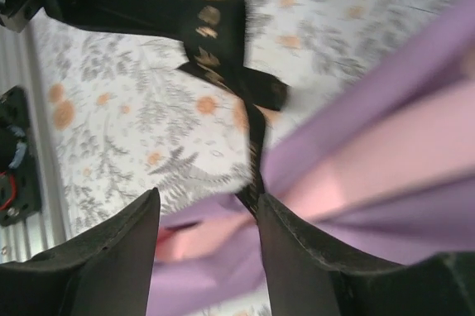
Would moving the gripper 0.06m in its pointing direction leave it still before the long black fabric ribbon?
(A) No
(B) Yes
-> (A) No
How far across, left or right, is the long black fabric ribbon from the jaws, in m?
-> Right 0.003m.
